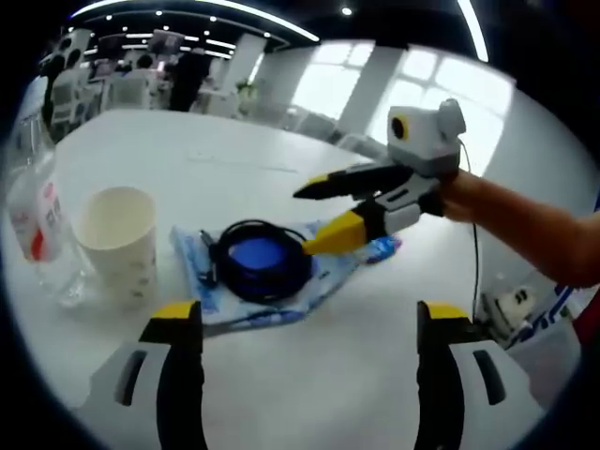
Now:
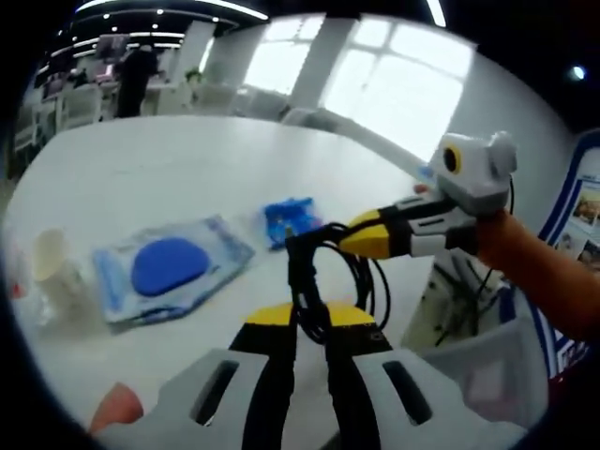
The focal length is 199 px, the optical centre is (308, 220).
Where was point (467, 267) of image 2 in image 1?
[495, 307]
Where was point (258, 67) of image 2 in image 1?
[307, 89]
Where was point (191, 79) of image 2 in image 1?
[242, 90]
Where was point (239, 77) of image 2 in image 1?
[288, 96]
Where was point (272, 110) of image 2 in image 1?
[321, 133]
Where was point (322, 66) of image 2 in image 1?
[371, 94]
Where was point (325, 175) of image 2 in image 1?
hidden
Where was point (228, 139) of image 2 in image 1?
[297, 153]
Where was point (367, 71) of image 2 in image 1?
[415, 103]
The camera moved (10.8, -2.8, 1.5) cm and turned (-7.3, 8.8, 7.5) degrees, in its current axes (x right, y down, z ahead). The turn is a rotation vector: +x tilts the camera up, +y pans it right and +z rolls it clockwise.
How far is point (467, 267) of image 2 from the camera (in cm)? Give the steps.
Same point in image 1: (495, 307)
Lens distortion: too large to triangulate
Depth ≈ 119.4 cm
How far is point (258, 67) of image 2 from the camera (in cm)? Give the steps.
Same point in image 1: (307, 89)
Lens distortion: too large to triangulate
Depth ≈ 314.6 cm
